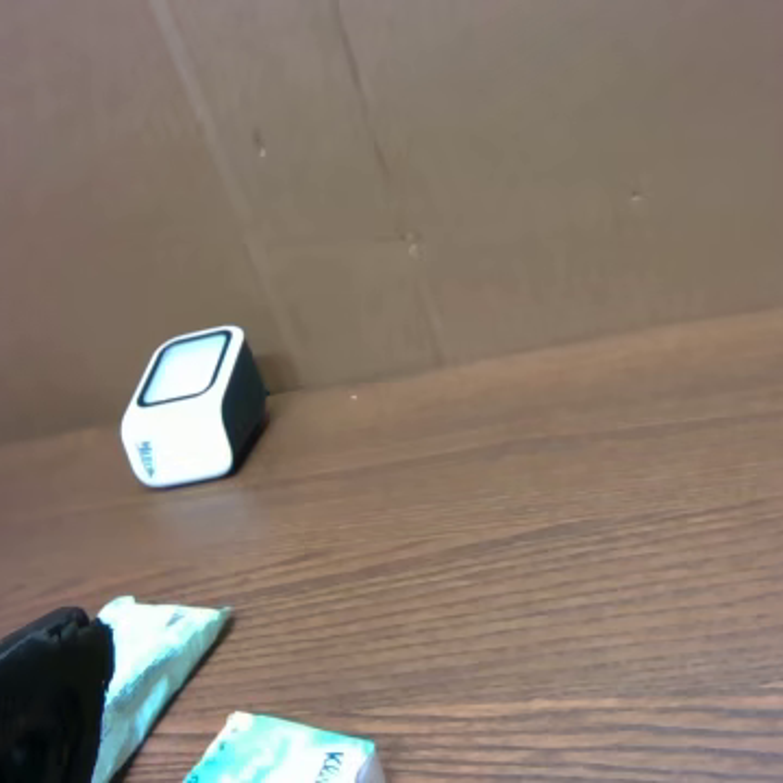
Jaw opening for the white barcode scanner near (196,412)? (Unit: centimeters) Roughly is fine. I'd estimate 12 cm.
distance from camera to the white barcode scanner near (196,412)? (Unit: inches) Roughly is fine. It's roughly 22 in from the lens.
